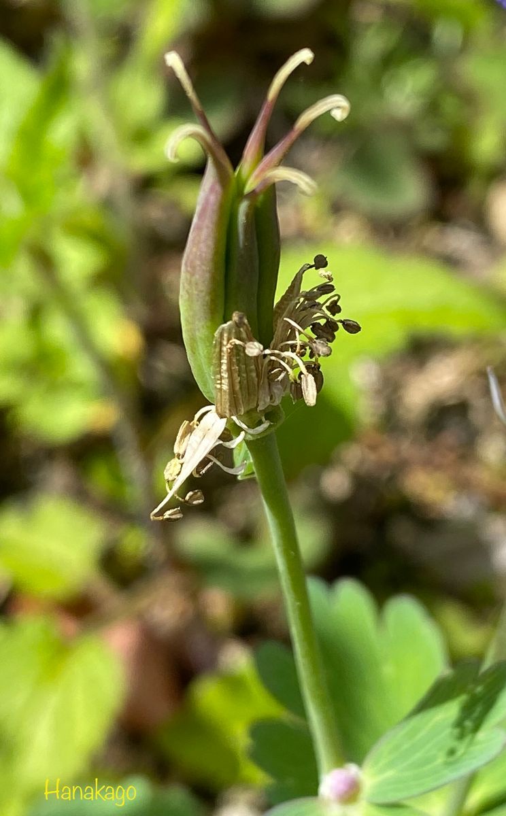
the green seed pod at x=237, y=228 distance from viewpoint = 85mm
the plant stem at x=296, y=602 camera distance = 103mm
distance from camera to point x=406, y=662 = 136mm
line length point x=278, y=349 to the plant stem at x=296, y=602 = 23mm
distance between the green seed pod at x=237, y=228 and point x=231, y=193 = 2mm
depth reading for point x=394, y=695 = 134mm
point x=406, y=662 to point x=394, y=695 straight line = 4mm
